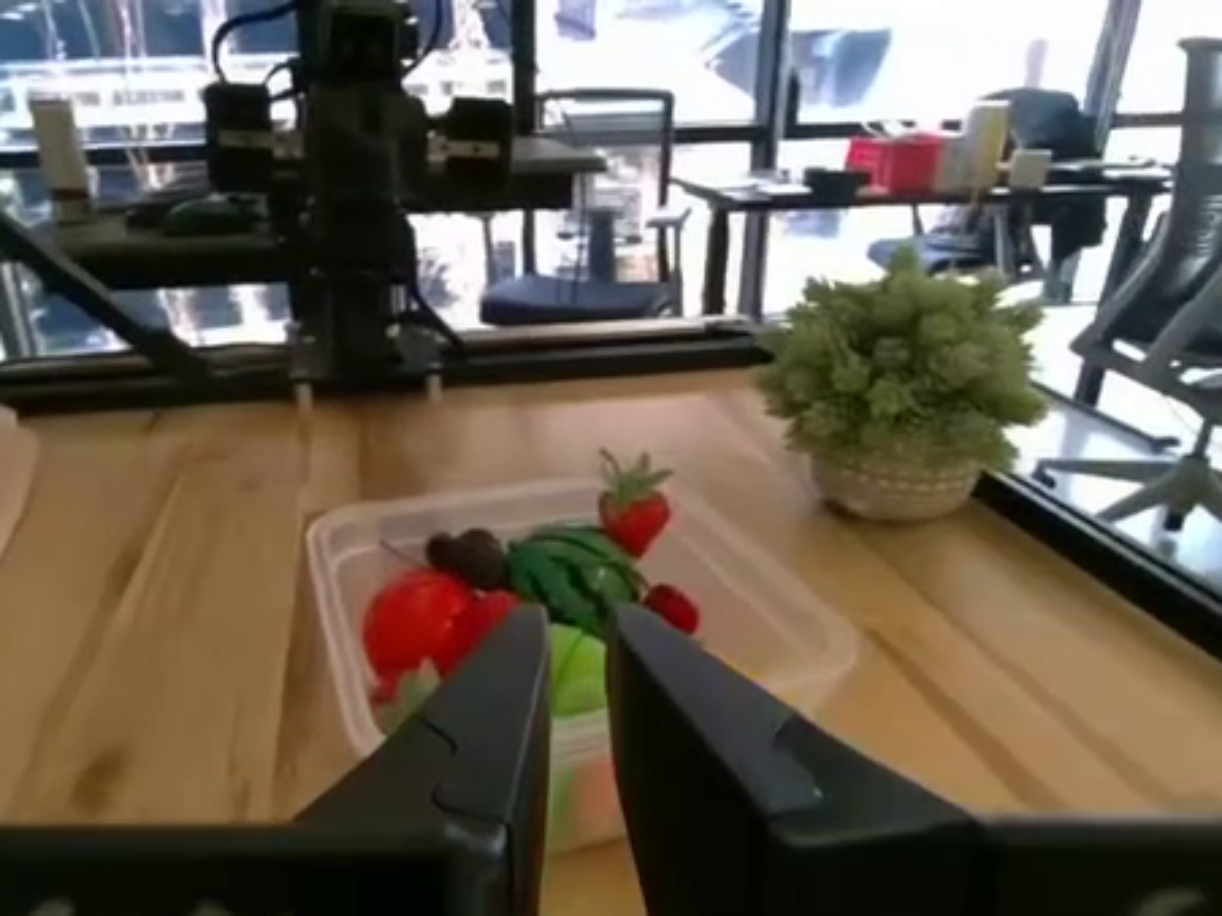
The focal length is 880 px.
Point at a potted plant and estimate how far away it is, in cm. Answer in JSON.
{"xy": [895, 378], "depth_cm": 47.7}
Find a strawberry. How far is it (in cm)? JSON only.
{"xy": [629, 505], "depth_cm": 40.3}
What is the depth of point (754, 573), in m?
0.35
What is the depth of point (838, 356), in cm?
48.5
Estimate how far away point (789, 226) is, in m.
3.04
